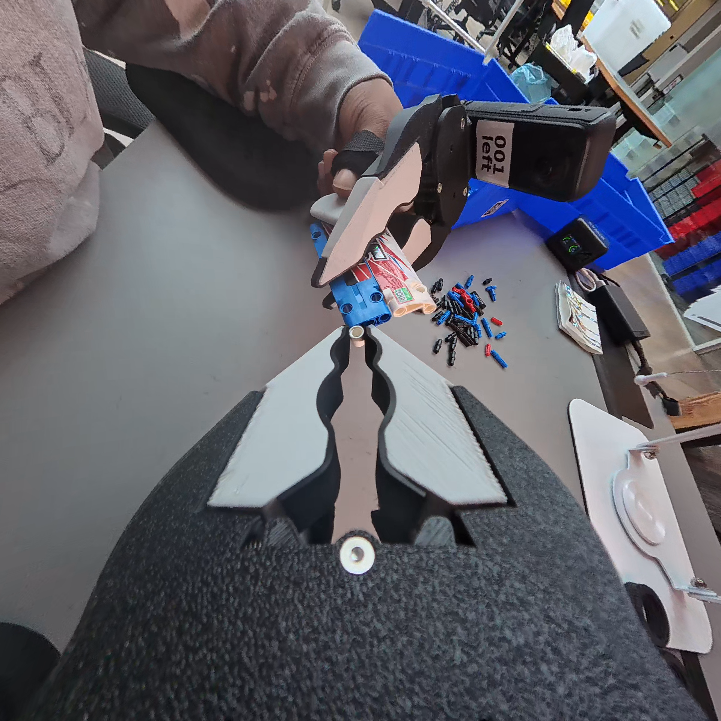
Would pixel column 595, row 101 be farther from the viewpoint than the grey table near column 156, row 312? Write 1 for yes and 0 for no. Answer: 1
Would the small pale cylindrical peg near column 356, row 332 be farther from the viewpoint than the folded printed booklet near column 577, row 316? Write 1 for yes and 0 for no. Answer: 0
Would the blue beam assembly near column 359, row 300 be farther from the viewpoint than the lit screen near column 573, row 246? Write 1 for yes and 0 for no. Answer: 0
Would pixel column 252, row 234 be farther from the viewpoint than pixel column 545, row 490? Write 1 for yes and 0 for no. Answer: 1
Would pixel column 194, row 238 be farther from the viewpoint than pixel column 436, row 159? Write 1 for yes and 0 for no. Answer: 1
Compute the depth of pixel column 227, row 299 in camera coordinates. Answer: 21.7 cm.
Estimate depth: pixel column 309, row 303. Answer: 24.9 cm.
